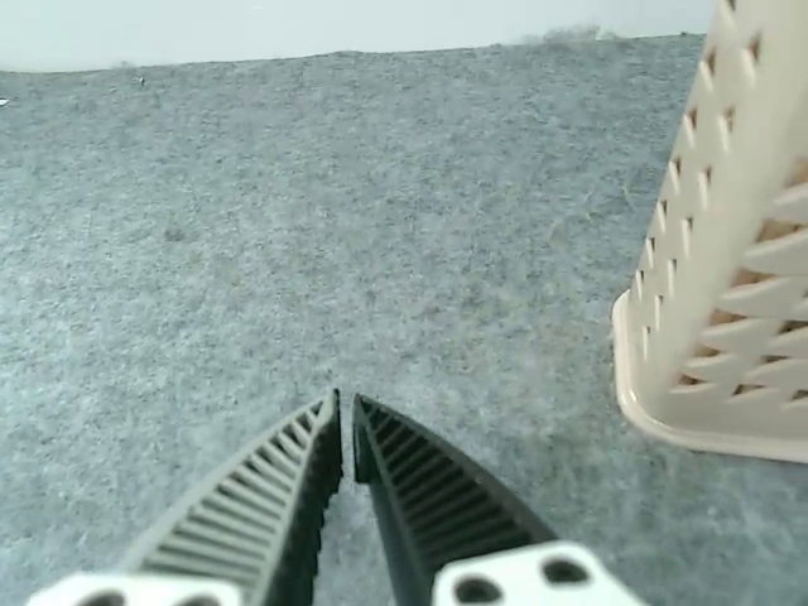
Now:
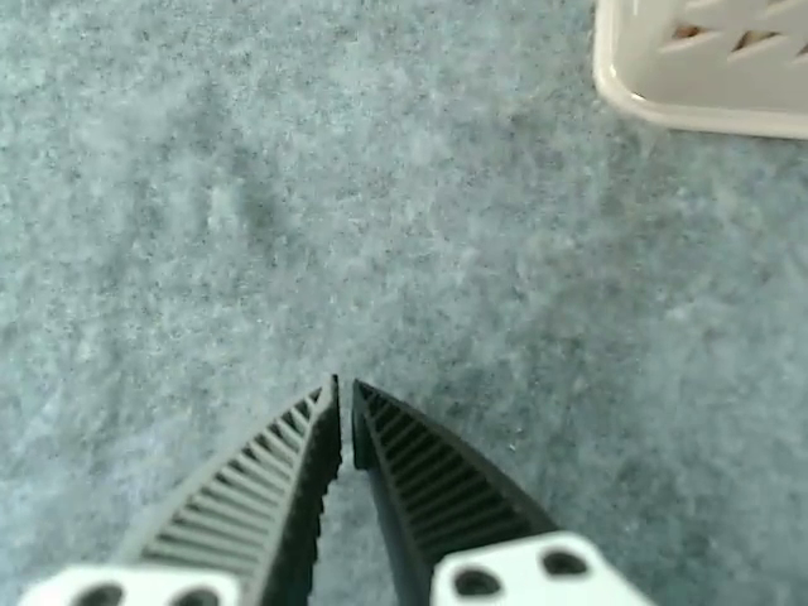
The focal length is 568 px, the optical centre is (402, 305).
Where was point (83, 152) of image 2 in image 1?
[186, 447]
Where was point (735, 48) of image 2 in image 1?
[734, 393]
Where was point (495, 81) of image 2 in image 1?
[533, 400]
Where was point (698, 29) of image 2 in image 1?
[699, 380]
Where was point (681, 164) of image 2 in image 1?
[706, 484]
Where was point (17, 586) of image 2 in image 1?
out of view
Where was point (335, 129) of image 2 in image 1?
hidden
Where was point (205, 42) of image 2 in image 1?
[297, 359]
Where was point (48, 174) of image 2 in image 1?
[153, 466]
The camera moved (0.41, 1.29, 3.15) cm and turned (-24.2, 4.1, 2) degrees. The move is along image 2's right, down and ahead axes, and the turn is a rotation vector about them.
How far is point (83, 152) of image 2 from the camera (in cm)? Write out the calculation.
In image 1: (186, 447)
Lens distortion: small
Corrected for the turn = (186, 447) rotated by (24.2, -4.1, -2) degrees = (143, 212)
Shift in x = 143 − 83 = 60 px
Pixels from centre = 143 − 402 = -259 px
Depth = (focal length × move right − pixels from centre × move ahead) ÷ shift = (568 × 0.41 − (-259) × 3.15) ÷ 60 = (232.88 − (-815.85)) ÷ 60 = 1048.73 ÷ 60 = 17.5 cm
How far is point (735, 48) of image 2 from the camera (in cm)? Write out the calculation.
In image 1: (734, 393)
Lens distortion: small
Corrected for the turn = (734, 393) rotated by (24.2, -4.1, -2) degrees = (688, 139)
Shift in y = 139 − 48 = 91 px
Pixels from centre = 139 − 305 = -166 px
Depth = (focal length × move down − pixels from centre × move ahead) ÷ shift = (568 × 1.29 − (-166) × 3.15) ÷ 91 = (732.72 − (-522.9)) ÷ 91 = 1255.62 ÷ 91 = 13.8 cm
